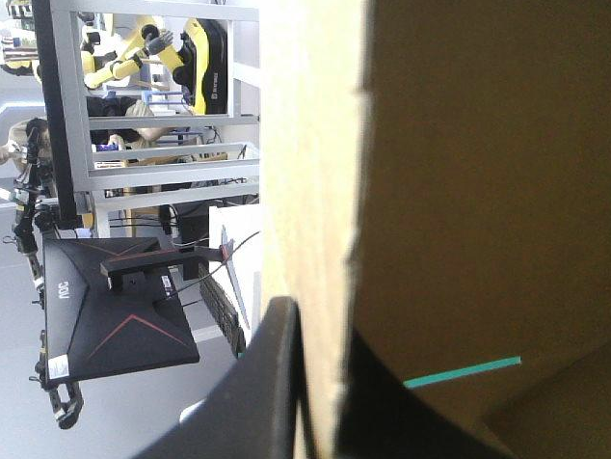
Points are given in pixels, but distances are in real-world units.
| distance the point at (371, 425) to the point at (366, 380) | 1.3 cm. |
| the point at (341, 437) depth (from camera) | 6.4 cm. |
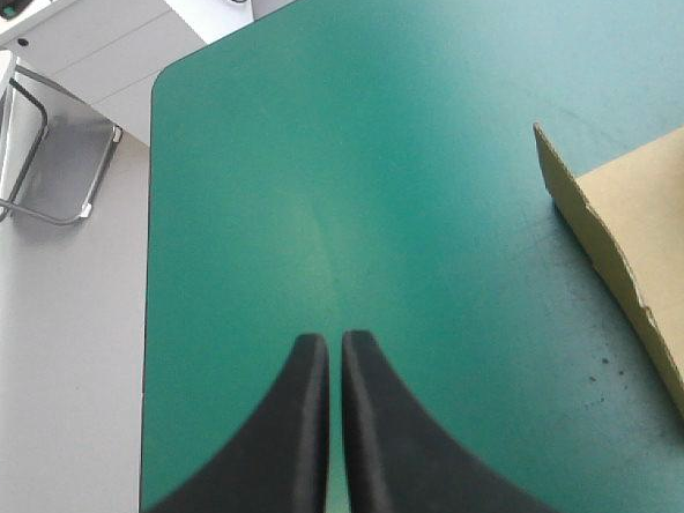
| distance the point at (73, 425) to the point at (388, 125) | 144.7 cm. |
| the point at (388, 125) depth (from camera) | 49.5 cm. |
